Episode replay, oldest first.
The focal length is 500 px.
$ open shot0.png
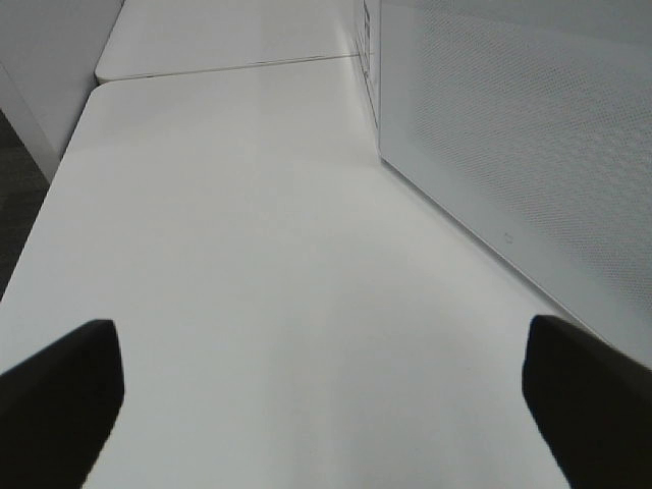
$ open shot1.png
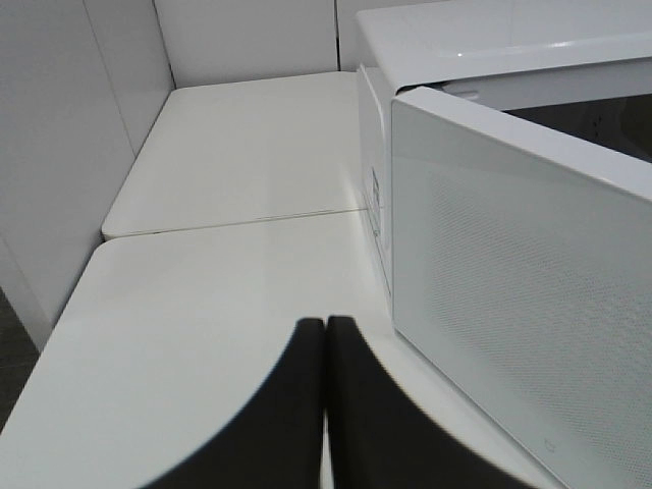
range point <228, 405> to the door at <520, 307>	0.27 metres
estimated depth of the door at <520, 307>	0.33 metres
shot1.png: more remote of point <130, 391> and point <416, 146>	point <130, 391>
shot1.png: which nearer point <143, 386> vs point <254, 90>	point <143, 386>
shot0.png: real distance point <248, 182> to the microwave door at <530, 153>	0.29 metres
